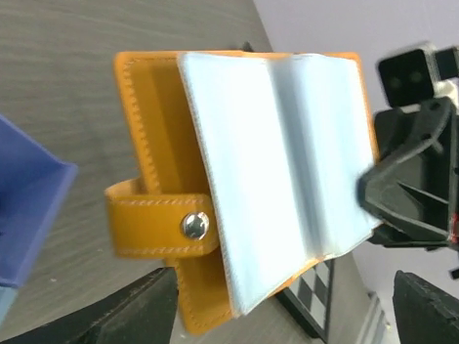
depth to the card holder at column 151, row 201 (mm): 145
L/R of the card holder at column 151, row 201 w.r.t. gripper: left
